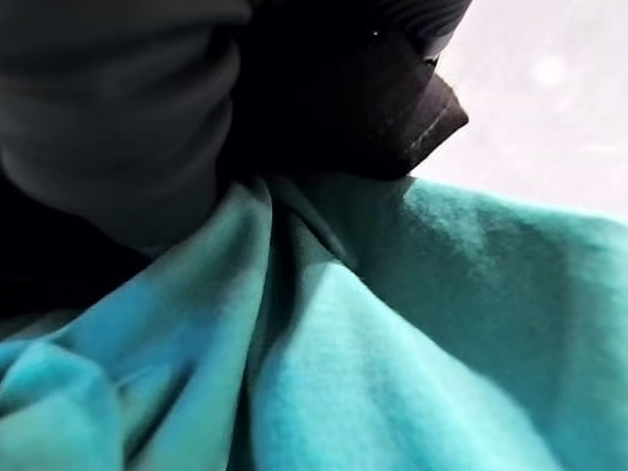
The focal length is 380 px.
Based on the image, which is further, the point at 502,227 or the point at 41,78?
the point at 502,227

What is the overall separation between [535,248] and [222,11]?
0.198 feet

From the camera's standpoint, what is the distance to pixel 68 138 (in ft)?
0.163

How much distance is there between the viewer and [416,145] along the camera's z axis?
0.093 metres

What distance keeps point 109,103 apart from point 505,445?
68 millimetres

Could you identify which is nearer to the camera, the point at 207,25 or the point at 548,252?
the point at 207,25

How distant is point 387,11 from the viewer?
0.078 meters

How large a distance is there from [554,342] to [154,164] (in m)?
0.069

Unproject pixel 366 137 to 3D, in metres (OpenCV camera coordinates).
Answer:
(0.011, -0.022, 0.085)

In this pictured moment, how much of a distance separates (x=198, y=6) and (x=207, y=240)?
34mm

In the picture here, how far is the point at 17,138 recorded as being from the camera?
0.151ft

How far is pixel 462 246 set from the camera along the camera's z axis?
0.073m

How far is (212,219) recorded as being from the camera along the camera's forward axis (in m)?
0.067

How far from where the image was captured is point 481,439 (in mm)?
48

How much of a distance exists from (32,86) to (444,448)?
0.066 metres

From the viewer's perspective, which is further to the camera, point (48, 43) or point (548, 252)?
point (548, 252)

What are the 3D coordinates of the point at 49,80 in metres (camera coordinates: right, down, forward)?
(-0.032, -0.019, 0.045)

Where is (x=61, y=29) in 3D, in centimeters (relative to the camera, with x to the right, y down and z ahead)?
(-2.4, -1.9, 3.5)

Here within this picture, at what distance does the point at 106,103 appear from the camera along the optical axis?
0.049m

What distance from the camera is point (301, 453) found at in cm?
4.5

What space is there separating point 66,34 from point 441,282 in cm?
6.6
